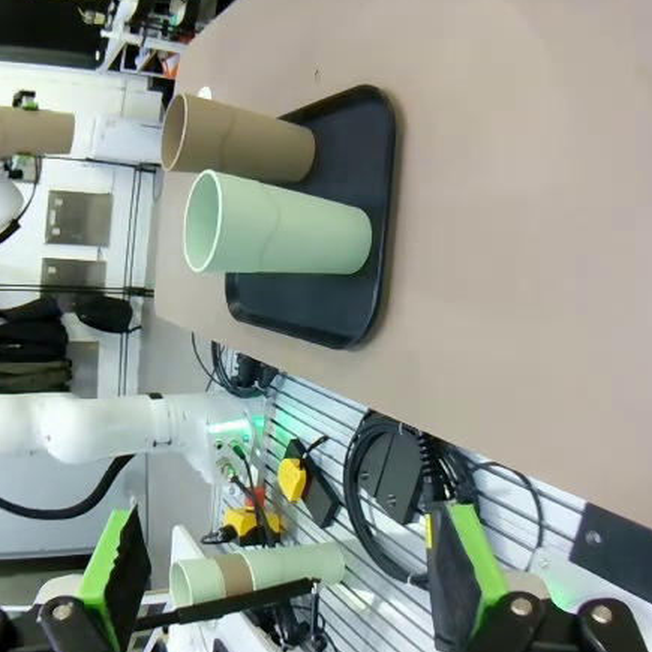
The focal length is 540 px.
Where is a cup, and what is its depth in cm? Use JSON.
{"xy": [248, 227], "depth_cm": 42.4}
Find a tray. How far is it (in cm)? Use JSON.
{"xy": [324, 309], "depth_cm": 56.9}
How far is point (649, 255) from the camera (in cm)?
26.2
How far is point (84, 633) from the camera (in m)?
0.092
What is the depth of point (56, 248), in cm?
382.9
